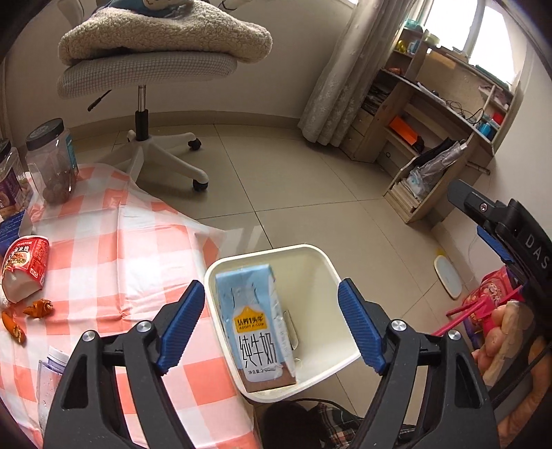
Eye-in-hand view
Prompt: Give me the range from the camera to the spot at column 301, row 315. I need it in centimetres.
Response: roughly 46.7 centimetres

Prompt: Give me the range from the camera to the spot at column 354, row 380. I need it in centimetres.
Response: roughly 48.0 centimetres

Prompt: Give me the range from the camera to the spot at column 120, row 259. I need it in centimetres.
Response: roughly 26.5 centimetres

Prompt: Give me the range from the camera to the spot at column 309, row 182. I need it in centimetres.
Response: roughly 103.6 centimetres

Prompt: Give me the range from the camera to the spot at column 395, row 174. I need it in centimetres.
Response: roughly 145.4 centimetres

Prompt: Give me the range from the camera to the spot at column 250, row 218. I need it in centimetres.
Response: roughly 76.7 centimetres

